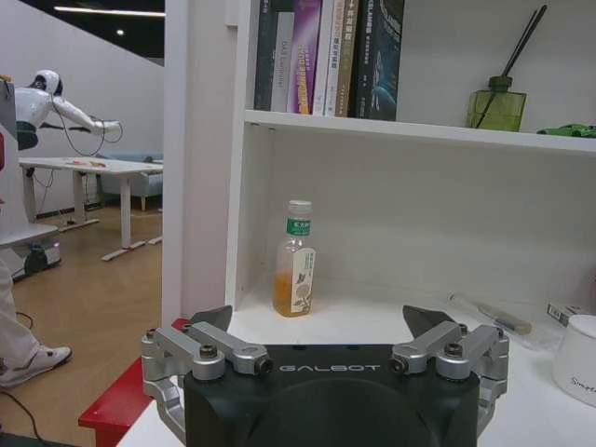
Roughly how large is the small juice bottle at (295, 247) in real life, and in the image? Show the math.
Physical span ≈ 20.3 cm
Edges: (290, 315), (300, 200)
Apparent span = √((300 − 290)² + (315 − 200)²) = 115 px
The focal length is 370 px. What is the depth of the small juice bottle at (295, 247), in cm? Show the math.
Depth = focal length × physical span ÷ apparent span = 370 × 20.3 ÷ 115 = 65.3 cm
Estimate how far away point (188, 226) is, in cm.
90.1
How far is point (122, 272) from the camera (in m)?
2.84
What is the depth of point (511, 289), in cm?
81.3
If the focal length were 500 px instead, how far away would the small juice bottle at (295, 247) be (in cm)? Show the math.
Depth = focal length × physical span ÷ apparent span = 500 × 20.3 ÷ 115 = 88.3 cm
